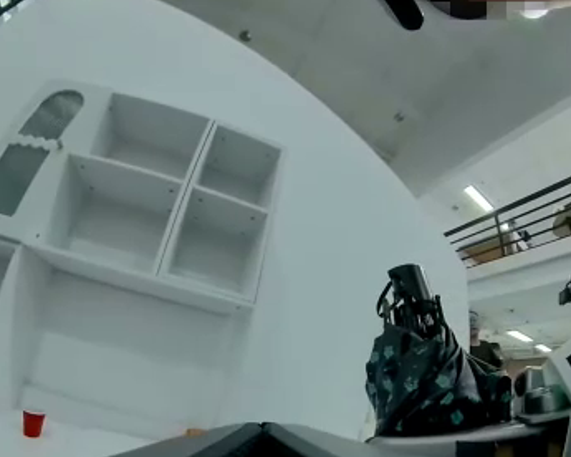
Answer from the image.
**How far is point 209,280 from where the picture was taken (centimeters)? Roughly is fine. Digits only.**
94

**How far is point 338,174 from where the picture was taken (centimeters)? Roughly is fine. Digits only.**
153

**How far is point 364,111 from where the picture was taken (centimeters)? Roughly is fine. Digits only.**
486

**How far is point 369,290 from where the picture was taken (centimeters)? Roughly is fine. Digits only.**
127

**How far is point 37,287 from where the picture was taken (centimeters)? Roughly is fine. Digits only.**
60

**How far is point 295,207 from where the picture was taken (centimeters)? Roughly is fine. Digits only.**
127

